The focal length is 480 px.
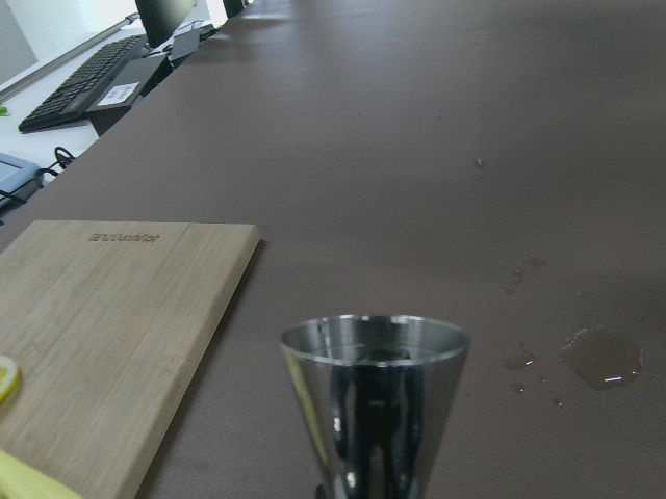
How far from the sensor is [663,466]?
240 mm

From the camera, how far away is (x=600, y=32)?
631 millimetres

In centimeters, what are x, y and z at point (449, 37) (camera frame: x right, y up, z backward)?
(16.7, 31.0, -69.9)

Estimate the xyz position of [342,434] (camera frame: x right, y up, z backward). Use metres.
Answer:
(0.002, -0.041, -0.108)

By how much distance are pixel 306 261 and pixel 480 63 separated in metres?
0.395

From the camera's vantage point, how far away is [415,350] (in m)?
0.136

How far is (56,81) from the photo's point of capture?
1165 mm

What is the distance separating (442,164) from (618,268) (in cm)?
18.6

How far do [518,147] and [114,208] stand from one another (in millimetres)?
411

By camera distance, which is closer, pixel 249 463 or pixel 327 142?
pixel 249 463

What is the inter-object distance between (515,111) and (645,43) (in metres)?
0.227

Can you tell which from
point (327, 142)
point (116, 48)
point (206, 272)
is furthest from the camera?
point (116, 48)

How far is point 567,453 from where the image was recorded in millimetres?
252

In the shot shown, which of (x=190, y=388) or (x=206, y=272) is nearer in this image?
(x=190, y=388)

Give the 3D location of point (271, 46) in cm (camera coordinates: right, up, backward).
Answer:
(-10.3, 34.0, -79.7)

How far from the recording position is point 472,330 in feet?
1.048

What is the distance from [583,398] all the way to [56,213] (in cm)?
51.3

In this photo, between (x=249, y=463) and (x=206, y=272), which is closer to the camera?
(x=249, y=463)

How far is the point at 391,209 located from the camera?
42.7 centimetres

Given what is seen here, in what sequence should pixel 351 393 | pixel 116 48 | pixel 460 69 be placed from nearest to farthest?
pixel 351 393 → pixel 460 69 → pixel 116 48

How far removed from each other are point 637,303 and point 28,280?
0.465 meters

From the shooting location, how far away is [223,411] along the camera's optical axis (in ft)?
0.998

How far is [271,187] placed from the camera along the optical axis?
485 millimetres
